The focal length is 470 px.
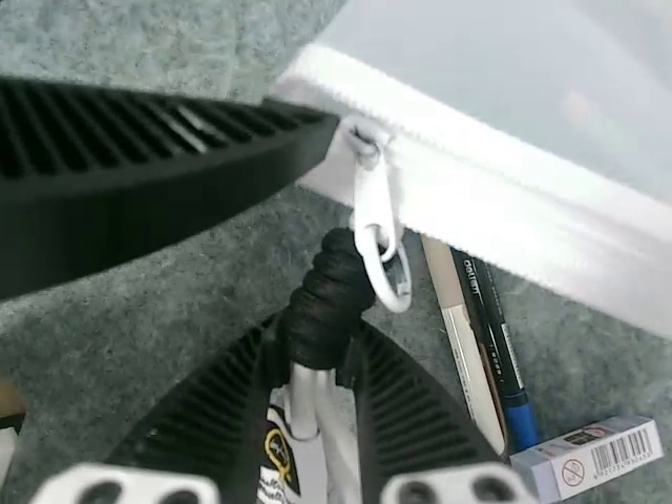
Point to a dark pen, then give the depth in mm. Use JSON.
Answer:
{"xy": [492, 337], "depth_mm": 202}

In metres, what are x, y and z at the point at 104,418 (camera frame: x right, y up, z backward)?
(-0.101, -0.069, -0.198)

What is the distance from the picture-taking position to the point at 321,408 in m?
0.116

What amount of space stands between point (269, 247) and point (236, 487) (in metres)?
0.135

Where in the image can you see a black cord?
(327, 288)

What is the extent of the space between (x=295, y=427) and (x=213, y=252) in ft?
0.357

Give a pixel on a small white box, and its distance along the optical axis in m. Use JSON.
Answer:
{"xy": [588, 454], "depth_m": 0.182}

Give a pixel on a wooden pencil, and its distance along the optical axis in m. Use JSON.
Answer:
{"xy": [457, 337], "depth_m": 0.200}

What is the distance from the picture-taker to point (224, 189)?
9.2cm

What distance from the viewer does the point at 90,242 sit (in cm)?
7.4

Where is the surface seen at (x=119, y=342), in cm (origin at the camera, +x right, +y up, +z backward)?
(-9.6, -3.8, -20.2)

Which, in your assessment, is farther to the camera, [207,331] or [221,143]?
[207,331]

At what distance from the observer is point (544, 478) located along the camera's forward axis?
0.581 ft

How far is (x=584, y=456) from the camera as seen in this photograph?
0.595 ft

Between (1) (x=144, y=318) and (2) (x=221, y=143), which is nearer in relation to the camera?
(2) (x=221, y=143)

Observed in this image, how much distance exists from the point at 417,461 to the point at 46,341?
183 mm

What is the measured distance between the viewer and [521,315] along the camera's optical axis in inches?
8.23

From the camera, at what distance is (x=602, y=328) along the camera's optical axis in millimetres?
210

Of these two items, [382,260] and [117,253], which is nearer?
[117,253]

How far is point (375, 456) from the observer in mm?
85

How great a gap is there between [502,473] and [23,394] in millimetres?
202
